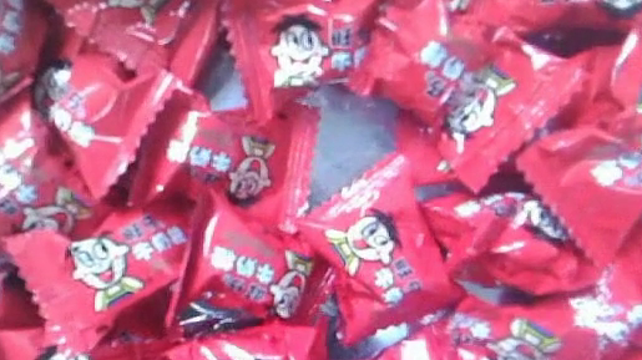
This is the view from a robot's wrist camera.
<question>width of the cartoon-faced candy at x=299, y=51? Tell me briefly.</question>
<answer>The width of the cartoon-faced candy at x=299, y=51 is 1.3 centimeters.</answer>
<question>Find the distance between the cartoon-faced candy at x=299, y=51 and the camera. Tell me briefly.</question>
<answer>Along the camera's viewing axis, the cartoon-faced candy at x=299, y=51 is 12.8 centimeters out.</answer>
